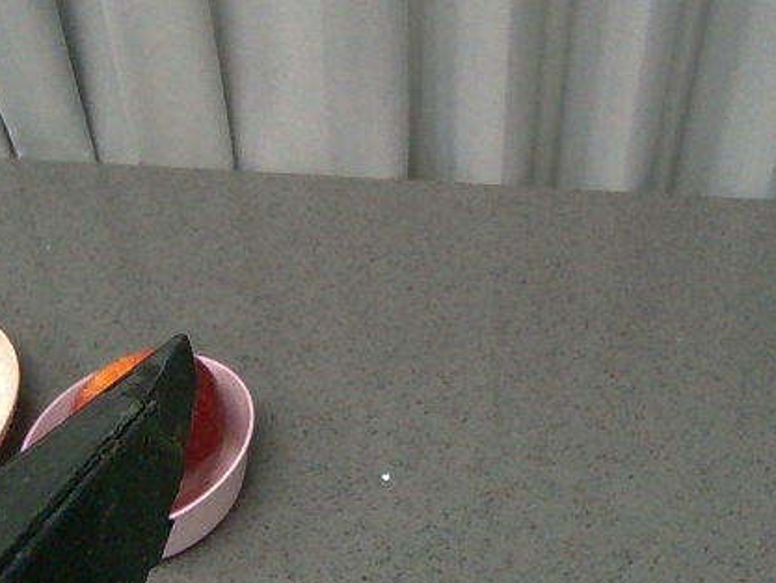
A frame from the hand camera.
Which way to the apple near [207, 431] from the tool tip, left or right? left
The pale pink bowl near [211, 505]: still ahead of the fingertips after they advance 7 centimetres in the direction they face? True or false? True.
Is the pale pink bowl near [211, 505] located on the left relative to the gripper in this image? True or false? True.
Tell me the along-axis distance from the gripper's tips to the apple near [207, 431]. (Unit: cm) 21.6
